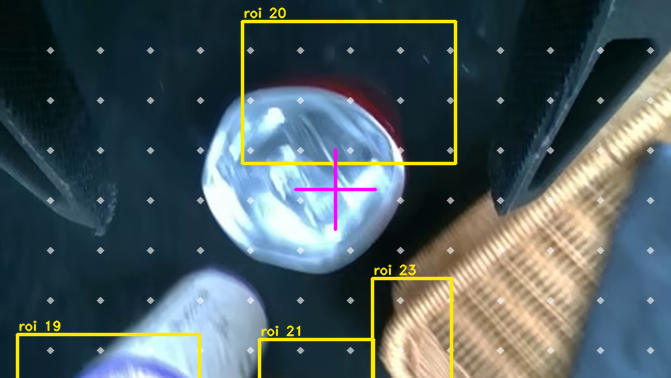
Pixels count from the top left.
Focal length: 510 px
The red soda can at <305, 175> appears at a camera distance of fourteen centimetres.
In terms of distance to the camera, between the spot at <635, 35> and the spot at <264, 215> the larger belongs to the spot at <264, 215>.
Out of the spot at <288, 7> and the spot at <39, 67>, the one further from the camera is the spot at <288, 7>.
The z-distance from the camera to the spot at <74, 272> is thirty-three centimetres.
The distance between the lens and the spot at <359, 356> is thirty-one centimetres.
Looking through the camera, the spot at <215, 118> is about twenty-nine centimetres away.
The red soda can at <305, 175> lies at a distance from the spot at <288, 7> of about sixteen centimetres.
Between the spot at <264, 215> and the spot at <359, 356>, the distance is nineteen centimetres.
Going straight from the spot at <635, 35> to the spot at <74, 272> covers thirty-four centimetres.
